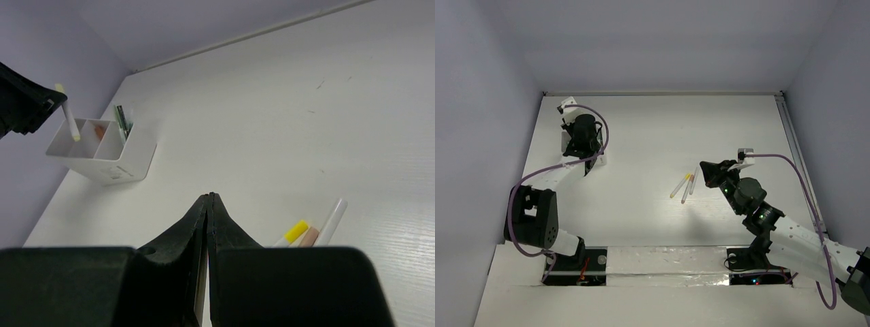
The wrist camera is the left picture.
<question>What distance is there between the spot at 323,27 and the tray located at 128,168, in inches? Number only.</question>
<answer>17.7</answer>
<question>Of the spot at 120,167 and the spot at 375,74, is the latter farther from the camera? (yes/no)</question>
<answer>No.</answer>
<question>How far does the camera sit from the tray located at 128,168, in inches? Number only.</question>
<answer>19.8</answer>
<question>Depth ordering question: the spot at 243,23 in front of the spot at 184,172 relative to the camera? (yes/no)</question>
<answer>No.</answer>
<question>How far into the scene is the spot at 323,27, counting from the camera, in inches? Number only.</question>
<answer>19.5</answer>
